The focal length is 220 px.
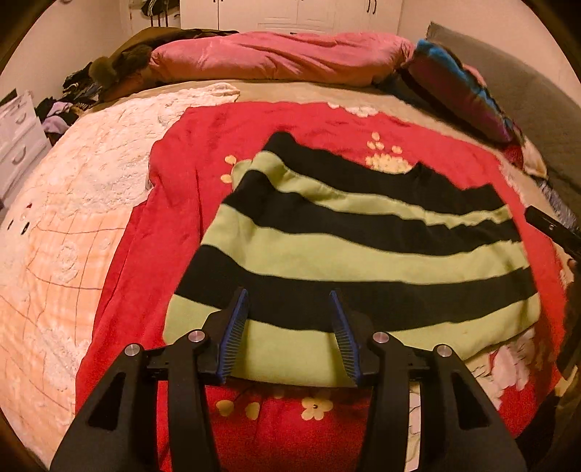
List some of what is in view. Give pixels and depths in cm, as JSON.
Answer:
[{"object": "garment", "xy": [348, 250], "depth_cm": 17.6}]

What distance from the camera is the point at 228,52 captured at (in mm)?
503

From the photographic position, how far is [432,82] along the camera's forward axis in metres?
0.46

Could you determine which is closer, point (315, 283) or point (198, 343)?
point (198, 343)

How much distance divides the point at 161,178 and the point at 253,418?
0.835 ft

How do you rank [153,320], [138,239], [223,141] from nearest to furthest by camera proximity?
[153,320] → [138,239] → [223,141]

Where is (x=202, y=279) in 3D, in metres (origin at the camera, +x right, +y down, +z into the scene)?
(-0.057, 0.027, 0.139)

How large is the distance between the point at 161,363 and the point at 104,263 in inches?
7.76

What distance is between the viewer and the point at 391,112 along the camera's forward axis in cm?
49.0

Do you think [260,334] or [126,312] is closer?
[260,334]

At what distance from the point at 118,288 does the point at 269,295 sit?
14.7 cm

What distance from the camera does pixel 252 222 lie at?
0.576 ft

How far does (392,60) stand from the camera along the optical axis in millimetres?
513

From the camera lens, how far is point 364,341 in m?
0.07

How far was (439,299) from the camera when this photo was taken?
6.08 inches

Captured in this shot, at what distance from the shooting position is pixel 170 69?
53.7 centimetres

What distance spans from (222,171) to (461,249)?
0.30 meters

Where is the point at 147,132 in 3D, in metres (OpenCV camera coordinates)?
(-0.281, -0.213, 0.341)
